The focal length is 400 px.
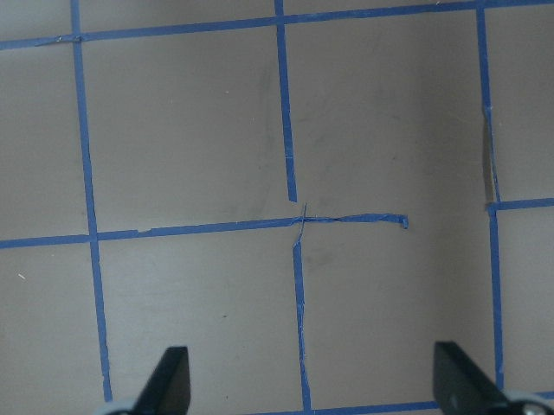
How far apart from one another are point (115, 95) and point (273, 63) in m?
0.19

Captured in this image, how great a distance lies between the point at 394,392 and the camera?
0.51 m

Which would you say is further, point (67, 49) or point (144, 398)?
point (67, 49)

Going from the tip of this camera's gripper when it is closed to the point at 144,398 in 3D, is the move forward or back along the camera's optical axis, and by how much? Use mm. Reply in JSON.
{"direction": "back", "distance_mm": 49}

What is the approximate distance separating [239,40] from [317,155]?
16.4 centimetres

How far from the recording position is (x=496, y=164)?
1.583ft

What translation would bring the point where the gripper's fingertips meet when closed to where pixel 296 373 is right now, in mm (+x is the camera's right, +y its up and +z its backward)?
(11, -149, -344)

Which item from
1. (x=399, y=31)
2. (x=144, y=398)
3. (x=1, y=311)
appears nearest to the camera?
(x=144, y=398)

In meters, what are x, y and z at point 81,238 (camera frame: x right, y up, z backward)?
(-0.242, -0.036, -0.494)

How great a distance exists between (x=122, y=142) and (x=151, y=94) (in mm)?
67

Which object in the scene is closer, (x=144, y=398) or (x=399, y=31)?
(x=144, y=398)

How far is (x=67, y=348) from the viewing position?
50.6 centimetres

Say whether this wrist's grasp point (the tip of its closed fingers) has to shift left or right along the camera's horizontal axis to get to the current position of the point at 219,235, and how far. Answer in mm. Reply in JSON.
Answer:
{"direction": "left", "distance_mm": 84}

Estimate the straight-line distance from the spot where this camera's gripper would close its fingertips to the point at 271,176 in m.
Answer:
0.34

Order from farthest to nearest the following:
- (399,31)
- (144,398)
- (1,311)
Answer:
(1,311)
(399,31)
(144,398)

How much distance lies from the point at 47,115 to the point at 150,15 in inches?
6.79

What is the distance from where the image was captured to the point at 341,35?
472 mm

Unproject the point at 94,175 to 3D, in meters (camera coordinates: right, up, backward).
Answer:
(-0.223, 0.041, -0.488)

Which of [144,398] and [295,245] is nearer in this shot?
[144,398]

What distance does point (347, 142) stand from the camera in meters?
0.48

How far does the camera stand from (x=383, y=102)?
478mm

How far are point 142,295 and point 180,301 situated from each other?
0.05 meters

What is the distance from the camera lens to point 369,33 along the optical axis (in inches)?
18.57

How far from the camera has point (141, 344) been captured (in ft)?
1.66

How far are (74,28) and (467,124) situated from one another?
1.576 feet

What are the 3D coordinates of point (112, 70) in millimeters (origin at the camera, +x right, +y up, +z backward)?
(-198, 165, -477)

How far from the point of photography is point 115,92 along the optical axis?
1.574 ft
